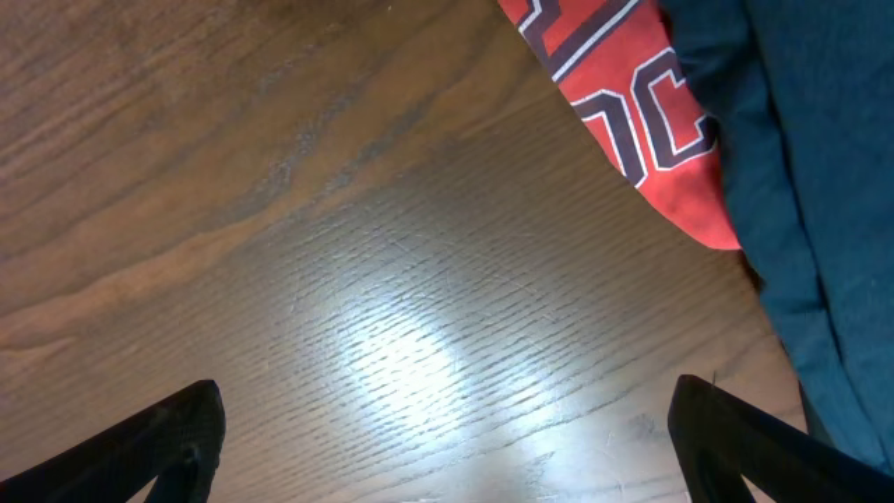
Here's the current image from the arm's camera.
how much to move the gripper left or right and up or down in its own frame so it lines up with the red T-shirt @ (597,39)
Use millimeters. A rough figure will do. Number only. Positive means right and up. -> [60, 73]
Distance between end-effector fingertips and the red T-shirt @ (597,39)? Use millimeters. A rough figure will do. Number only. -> 157
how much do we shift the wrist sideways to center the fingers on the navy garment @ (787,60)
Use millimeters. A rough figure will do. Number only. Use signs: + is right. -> 119
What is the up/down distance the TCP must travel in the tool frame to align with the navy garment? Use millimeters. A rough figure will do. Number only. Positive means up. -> 66
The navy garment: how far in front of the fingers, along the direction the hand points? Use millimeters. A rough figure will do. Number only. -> 98
